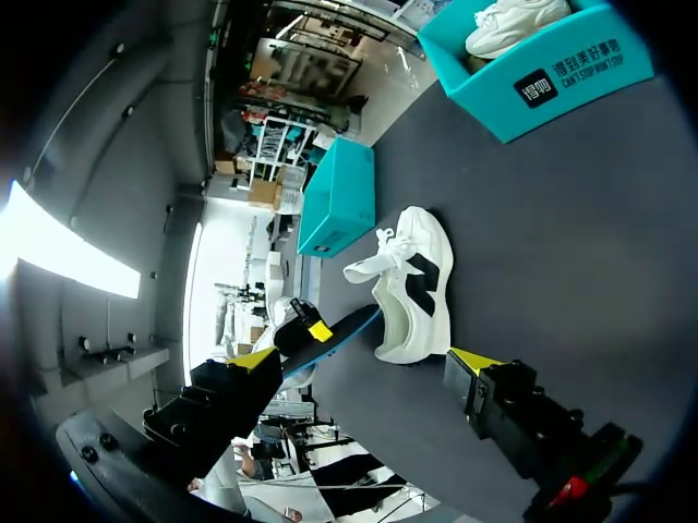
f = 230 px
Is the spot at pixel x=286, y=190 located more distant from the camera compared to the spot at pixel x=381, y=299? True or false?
True
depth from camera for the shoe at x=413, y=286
Approx. 0.355 m
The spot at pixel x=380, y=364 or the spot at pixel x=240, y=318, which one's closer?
The spot at pixel x=380, y=364
